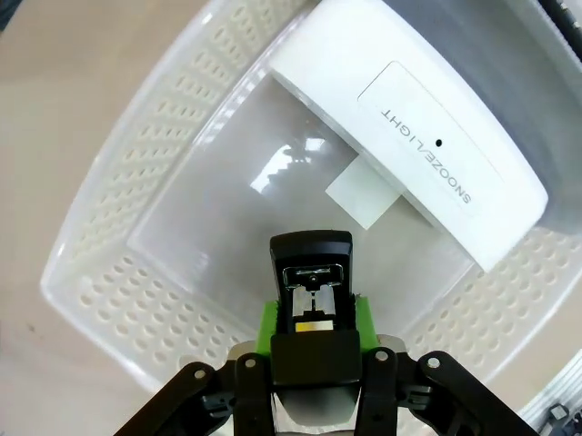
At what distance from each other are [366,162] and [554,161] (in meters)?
0.102

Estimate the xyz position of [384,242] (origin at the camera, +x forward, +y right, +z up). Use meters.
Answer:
(0.196, 0.056, -0.012)

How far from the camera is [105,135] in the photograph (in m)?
0.182

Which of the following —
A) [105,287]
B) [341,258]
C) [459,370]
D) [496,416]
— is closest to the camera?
[496,416]

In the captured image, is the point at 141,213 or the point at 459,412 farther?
the point at 141,213

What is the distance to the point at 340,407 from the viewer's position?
0.101 meters

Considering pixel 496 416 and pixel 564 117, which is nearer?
pixel 496 416

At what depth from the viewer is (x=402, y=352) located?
3.94 inches

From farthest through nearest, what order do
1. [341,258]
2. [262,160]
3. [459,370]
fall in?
[262,160] → [341,258] → [459,370]

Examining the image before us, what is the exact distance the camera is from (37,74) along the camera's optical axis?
16.8cm

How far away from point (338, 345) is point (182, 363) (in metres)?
0.098

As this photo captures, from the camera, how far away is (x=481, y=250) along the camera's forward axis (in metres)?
0.125

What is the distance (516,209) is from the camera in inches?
4.67

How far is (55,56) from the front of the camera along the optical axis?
0.166 metres

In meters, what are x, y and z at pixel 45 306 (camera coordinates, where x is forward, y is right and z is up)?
(0.213, -0.204, -0.069)

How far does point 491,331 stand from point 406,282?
0.066m

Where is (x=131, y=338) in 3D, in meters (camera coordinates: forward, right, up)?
(0.144, -0.080, -0.057)

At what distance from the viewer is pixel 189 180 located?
188mm

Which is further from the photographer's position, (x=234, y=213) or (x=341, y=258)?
(x=234, y=213)

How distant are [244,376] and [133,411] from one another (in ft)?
0.760

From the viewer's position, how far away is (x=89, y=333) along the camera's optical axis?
131mm

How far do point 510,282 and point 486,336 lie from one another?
1.40 inches

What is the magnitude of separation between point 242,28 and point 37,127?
0.552ft
